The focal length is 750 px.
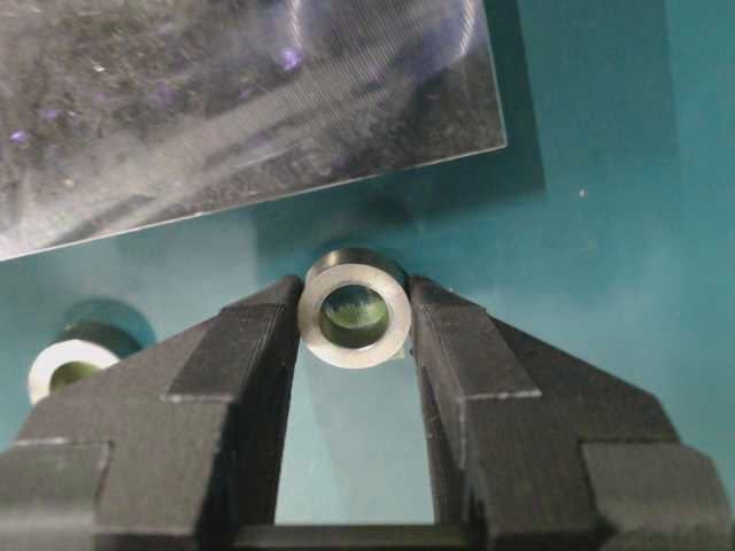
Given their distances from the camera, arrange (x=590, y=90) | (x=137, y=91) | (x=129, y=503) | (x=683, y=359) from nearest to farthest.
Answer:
(x=129, y=503), (x=137, y=91), (x=590, y=90), (x=683, y=359)

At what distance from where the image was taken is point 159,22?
0.128m

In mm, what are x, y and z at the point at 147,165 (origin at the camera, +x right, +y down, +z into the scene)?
(-39, -22, 135)

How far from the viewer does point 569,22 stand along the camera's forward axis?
5.83 inches

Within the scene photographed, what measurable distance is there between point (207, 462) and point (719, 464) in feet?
0.474

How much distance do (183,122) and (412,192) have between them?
0.170 ft

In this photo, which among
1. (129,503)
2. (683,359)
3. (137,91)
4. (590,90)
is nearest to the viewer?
(129,503)

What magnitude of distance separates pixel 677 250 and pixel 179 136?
0.108 m

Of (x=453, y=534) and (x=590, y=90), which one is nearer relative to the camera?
(x=453, y=534)

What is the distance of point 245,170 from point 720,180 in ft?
0.327

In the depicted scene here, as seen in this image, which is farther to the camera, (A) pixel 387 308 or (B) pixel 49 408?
(A) pixel 387 308

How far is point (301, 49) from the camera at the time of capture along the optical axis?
0.128 meters

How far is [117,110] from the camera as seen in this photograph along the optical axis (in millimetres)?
132

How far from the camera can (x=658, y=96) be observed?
152mm

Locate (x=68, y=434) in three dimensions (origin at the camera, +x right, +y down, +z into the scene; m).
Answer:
(-0.033, 0.016, 0.083)

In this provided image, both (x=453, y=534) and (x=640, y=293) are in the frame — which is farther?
(x=640, y=293)

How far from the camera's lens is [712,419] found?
178 mm

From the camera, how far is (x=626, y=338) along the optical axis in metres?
0.171

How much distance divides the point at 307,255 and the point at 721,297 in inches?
3.67

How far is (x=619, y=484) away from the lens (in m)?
0.078

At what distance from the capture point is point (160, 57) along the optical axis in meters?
0.129

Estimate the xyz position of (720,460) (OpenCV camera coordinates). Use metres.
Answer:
(0.087, 0.043, 0.182)
